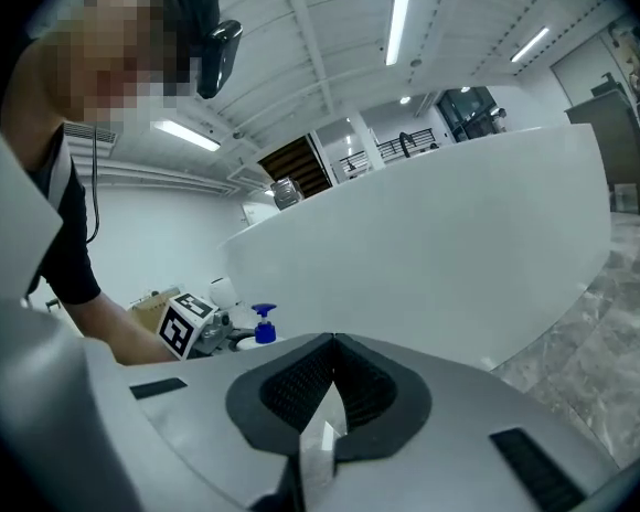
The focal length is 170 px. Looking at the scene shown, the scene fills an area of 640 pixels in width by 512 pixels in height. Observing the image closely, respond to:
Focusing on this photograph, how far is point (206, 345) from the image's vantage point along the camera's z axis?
18.3 cm

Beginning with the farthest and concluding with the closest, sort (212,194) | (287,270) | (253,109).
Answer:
(212,194)
(253,109)
(287,270)

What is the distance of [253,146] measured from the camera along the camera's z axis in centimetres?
292.0

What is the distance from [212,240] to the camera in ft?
11.398

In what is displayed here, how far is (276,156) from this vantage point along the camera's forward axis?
3.696 meters

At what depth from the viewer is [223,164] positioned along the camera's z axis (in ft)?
10.985

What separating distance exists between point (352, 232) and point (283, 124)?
3.726 meters

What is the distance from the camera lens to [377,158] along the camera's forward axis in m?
2.723

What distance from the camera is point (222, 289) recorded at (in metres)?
2.927

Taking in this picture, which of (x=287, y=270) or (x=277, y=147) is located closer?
(x=287, y=270)

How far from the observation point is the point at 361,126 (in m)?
2.692

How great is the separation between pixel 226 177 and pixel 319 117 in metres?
2.624

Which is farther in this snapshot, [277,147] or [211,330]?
[277,147]

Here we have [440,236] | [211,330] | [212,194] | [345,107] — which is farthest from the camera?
[212,194]

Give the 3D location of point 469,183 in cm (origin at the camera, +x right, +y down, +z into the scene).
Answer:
(26.9, -13.2, 22.1)

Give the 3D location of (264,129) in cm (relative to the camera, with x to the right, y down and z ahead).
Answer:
(-115.7, -250.9, 280.5)

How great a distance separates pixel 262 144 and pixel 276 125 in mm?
565

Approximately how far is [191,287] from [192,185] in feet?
6.860

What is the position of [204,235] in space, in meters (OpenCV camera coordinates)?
(-2.522, -0.435, 3.286)

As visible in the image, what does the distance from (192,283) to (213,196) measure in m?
2.246

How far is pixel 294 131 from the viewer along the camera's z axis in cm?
299.7

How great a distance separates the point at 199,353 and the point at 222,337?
0.148 feet
